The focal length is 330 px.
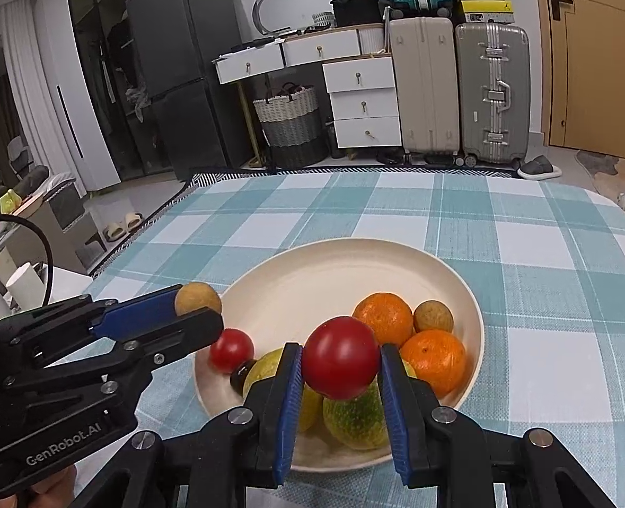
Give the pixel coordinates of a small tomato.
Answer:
[232,350]

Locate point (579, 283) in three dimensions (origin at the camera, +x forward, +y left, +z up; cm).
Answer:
(21.1, -23.0, -2.1)

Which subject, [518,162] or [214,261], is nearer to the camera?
[214,261]

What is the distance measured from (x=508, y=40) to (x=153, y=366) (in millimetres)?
1590

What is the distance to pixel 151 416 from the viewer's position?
202 millimetres

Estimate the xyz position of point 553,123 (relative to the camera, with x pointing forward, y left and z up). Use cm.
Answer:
(148.8, -145.6, 84.6)

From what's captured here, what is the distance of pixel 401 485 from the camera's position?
136 mm

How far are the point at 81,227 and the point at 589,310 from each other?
1.893 metres

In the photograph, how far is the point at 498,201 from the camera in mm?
336

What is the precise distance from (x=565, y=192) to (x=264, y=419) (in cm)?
44.3

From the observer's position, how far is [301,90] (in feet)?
5.250

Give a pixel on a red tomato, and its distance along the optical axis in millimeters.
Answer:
[341, 357], 106 millimeters

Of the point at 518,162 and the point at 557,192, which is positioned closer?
the point at 557,192

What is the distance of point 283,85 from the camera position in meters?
1.937

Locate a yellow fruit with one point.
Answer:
(266, 370)

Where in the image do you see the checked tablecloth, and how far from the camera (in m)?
(563, 280), 0.219 m

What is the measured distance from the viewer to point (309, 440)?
6.54 inches

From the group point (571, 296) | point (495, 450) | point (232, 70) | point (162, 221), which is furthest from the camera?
point (232, 70)

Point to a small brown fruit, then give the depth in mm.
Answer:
(433, 315), 189 mm

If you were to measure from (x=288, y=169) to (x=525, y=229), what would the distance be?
64.67 inches

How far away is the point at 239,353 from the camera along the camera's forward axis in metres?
0.205

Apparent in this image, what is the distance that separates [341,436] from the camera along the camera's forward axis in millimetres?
139
